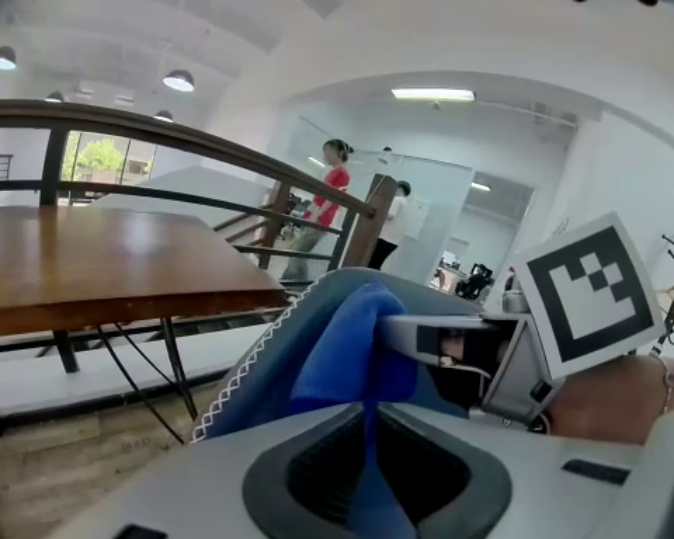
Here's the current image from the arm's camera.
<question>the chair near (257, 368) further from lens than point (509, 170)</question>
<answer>no</answer>
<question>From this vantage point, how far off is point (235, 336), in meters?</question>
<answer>1.174m</answer>
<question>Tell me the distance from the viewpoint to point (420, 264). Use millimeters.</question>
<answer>3185mm</answer>
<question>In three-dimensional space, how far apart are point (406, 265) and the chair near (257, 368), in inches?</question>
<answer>134.2in</answer>
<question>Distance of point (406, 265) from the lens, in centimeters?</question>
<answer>334.6cm</answer>
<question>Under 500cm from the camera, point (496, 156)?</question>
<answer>yes</answer>
